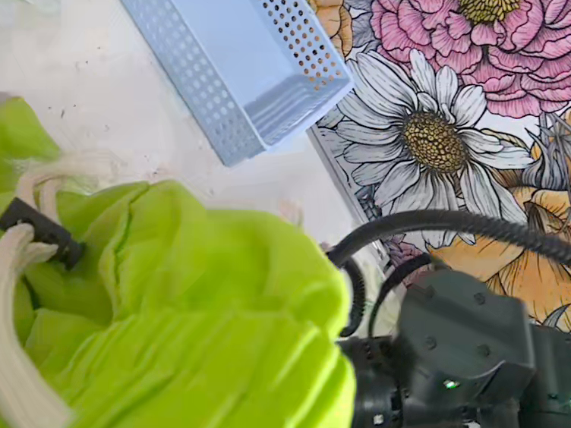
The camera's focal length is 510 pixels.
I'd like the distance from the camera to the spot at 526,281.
Looks like 80.0 centimeters.
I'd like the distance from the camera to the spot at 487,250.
Looks like 81.3 centimeters.
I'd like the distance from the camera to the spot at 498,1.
Looks like 65.7 centimeters.
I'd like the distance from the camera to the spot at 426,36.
Looks like 72.6 centimeters.
